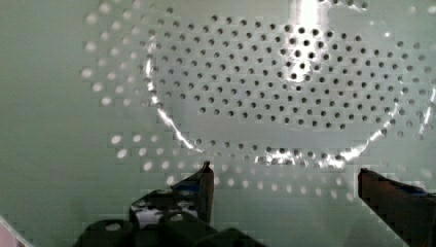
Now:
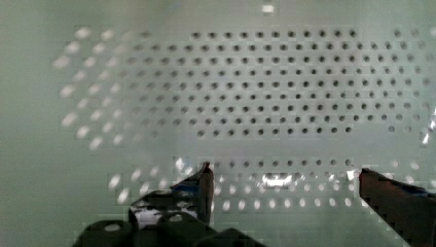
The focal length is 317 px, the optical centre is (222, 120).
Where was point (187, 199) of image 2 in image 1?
on the gripper
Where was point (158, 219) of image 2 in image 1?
on the gripper
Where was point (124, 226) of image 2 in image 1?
on the gripper
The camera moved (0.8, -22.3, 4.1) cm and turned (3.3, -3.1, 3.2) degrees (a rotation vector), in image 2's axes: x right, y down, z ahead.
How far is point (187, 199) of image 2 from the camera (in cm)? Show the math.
Match in image 1: it moves with the camera, so can't triangulate
Estimated depth ≈ 11.9 cm
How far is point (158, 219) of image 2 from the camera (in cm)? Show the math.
Match in image 1: it moves with the camera, so can't triangulate
Estimated depth ≈ 10.5 cm
